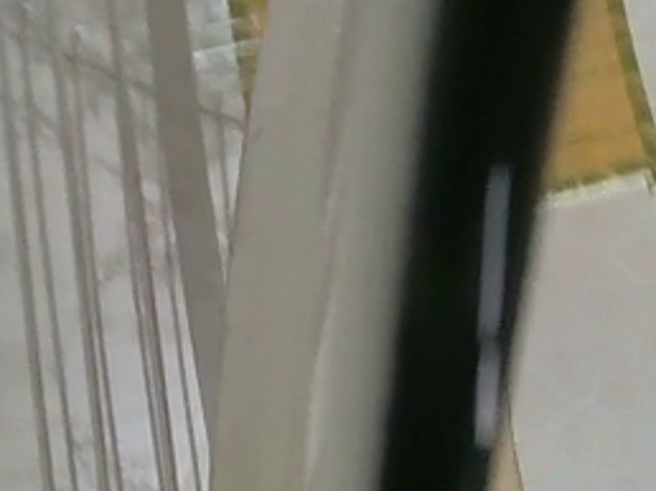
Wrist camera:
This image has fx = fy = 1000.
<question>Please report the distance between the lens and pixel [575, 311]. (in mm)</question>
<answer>It's 783 mm away.</answer>
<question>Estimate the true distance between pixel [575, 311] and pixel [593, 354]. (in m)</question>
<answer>Estimated: 0.04 m.</answer>
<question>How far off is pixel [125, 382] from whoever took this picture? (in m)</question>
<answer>It's 0.43 m away.</answer>
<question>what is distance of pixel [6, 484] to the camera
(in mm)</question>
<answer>Estimated at 348 mm.</answer>
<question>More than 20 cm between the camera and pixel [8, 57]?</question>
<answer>yes</answer>
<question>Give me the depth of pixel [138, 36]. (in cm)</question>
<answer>50 cm.</answer>
